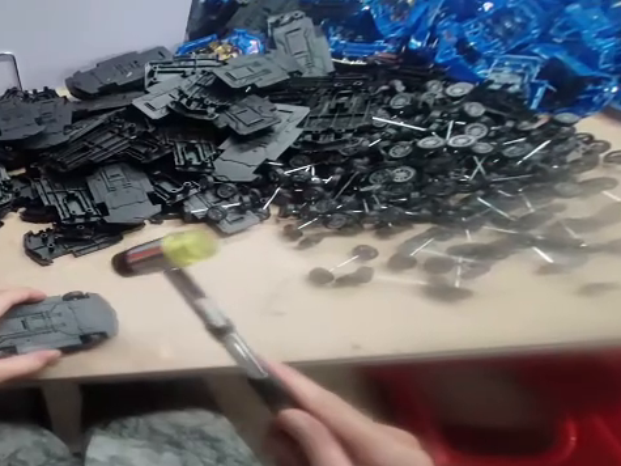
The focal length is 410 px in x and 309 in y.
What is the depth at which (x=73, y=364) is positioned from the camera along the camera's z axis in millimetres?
287

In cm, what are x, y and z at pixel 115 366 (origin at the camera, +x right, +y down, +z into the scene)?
(-13.1, 14.3, 30.7)

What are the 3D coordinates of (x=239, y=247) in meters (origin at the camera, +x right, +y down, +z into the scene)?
(-0.056, 0.017, 0.447)

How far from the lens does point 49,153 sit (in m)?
0.399

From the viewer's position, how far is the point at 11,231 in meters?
0.351

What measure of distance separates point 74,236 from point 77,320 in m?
0.123

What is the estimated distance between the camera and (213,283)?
409 millimetres

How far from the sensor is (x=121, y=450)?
0.996 ft

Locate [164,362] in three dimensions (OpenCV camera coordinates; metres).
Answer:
(-0.097, 0.139, 0.330)

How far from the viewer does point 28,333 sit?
0.864 ft

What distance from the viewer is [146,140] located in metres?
0.447

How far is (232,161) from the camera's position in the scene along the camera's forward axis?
46.4cm

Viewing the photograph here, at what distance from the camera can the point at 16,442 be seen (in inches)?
12.80
